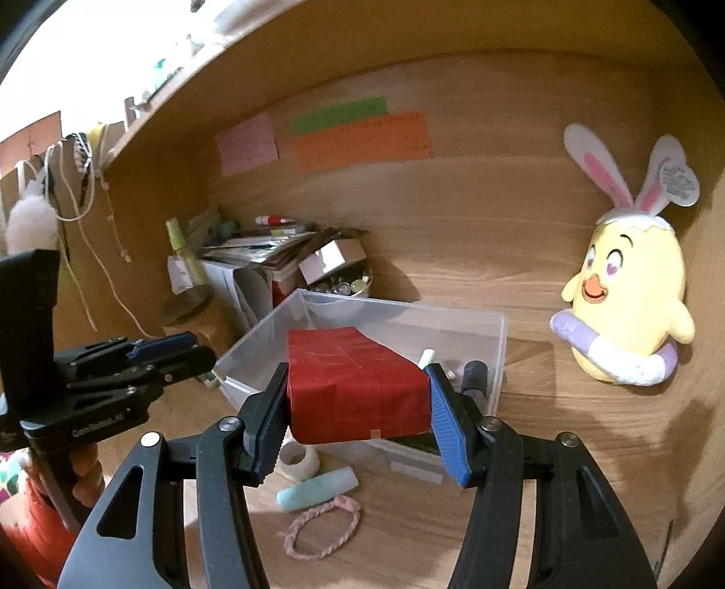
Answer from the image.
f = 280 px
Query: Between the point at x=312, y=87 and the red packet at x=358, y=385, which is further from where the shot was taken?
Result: the point at x=312, y=87
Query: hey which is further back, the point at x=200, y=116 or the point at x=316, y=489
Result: the point at x=200, y=116
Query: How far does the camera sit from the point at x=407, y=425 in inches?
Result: 3.9 inches
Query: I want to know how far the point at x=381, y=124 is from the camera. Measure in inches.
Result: 12.2 inches
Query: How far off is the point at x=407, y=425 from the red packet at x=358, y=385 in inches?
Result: 1.0 inches
